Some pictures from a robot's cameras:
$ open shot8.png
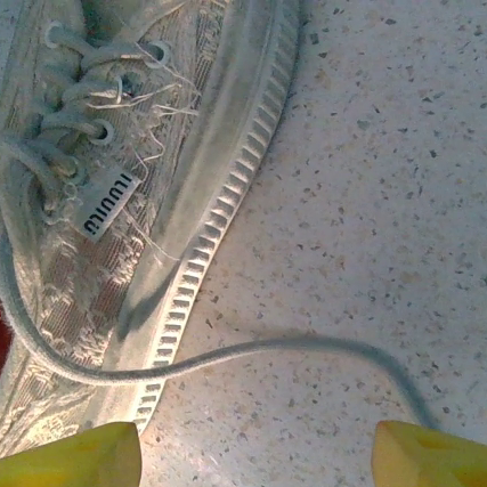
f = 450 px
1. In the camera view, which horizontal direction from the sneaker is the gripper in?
right
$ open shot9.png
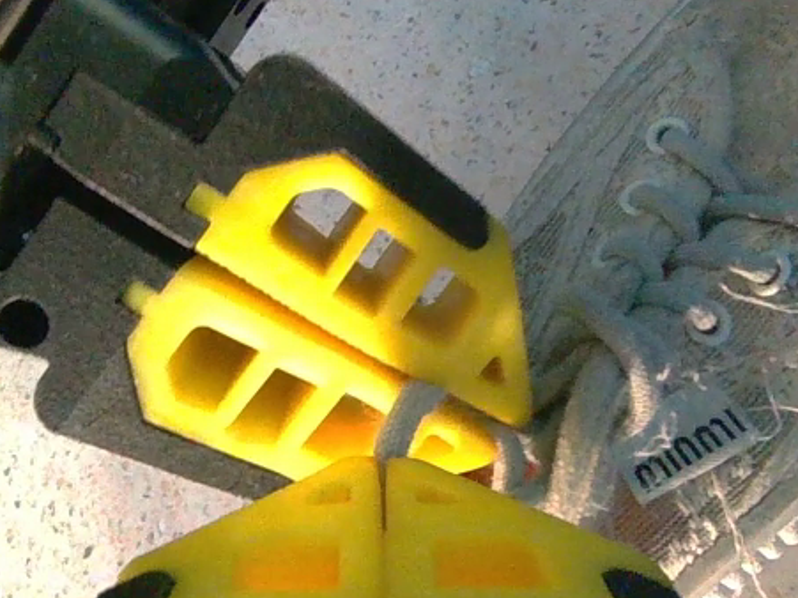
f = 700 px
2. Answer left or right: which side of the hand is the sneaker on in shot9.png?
right
